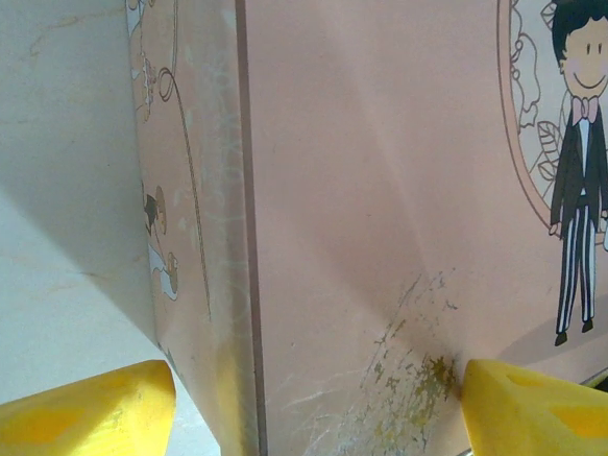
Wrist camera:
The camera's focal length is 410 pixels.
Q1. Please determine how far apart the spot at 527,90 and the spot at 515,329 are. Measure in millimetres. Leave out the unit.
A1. 57

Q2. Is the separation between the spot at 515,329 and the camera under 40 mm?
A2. No.

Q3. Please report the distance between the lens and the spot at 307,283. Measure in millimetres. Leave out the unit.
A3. 69

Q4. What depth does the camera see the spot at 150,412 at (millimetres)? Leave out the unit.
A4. 83

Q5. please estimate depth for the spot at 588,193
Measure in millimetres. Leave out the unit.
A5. 109

